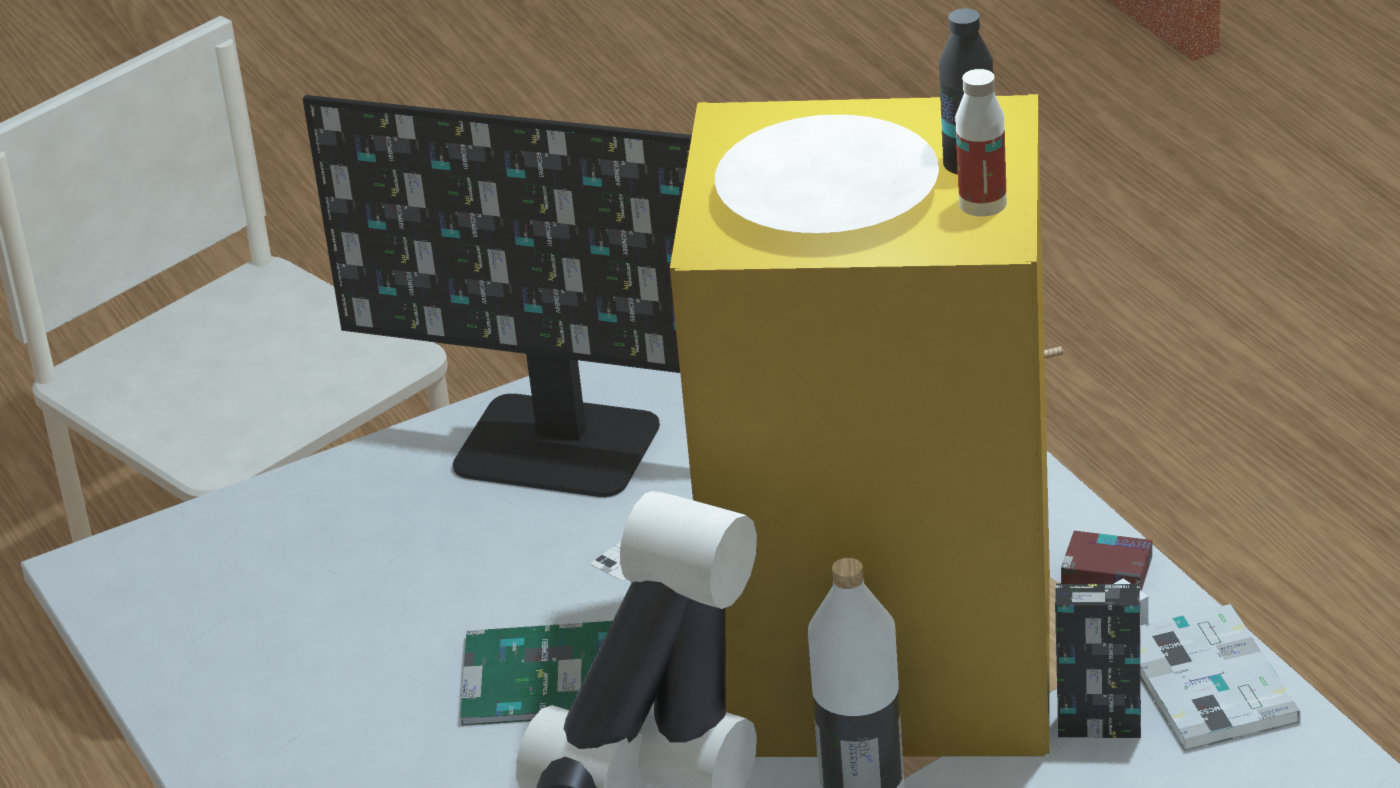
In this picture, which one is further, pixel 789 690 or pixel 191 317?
pixel 191 317

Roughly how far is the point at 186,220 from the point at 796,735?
155.1 centimetres

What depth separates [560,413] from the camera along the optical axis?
4097 mm

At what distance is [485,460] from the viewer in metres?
4.095

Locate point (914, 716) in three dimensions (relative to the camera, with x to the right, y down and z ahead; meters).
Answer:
(0.225, 0.338, 3.581)

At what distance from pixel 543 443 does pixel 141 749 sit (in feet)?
2.169

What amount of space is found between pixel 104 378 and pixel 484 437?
79.5cm

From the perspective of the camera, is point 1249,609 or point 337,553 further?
point 1249,609

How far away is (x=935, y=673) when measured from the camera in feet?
11.631

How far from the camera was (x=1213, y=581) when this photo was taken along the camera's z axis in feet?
15.997

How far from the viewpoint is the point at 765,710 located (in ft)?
11.792

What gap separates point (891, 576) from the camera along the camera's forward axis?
347.6 cm

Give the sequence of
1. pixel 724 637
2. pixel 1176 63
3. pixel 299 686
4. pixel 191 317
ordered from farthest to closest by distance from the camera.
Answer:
1. pixel 1176 63
2. pixel 191 317
3. pixel 299 686
4. pixel 724 637

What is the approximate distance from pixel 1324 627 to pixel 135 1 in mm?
2877

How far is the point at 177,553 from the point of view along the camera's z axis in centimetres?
400.8

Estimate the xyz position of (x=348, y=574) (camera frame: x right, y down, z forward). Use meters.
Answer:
(-0.407, 0.209, 3.950)

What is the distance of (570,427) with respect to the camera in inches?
161.61
